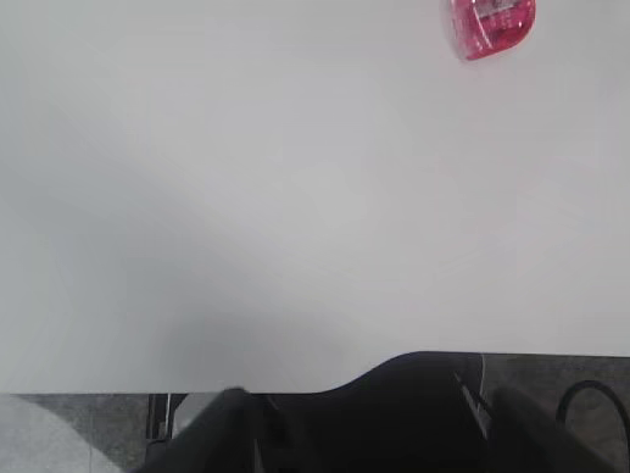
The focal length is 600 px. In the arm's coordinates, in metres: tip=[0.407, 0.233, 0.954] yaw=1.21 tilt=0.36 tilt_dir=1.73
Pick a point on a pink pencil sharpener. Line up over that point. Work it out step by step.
Pink pencil sharpener: at (489, 27)
Going straight down, the gripper lands at: (249, 268)
Offset right in the image ≈ 0.117 m
Offset up in the image ≈ 0.116 m
Image right, in the arm's axes = (cos(yaw), sin(yaw)) = (cos(1.21), sin(1.21)) = (0.353, 0.936)
Image up, in the arm's axes = (-sin(yaw), cos(yaw)) = (-0.936, 0.353)
Move = offset right × image right + offset up × image up = 0.117 × (0.353, 0.936) + 0.116 × (-0.936, 0.353) = (-0.067, 0.150) m
Goal = tip + move = (0.407, 0.233) + (-0.067, 0.150) = (0.340, 0.383) m
Distance to move = √((-0.067)² + 0.150²) = 0.164 m
Already lined up (within 0.02 m)? 0.164 ≥ 0.02, so no
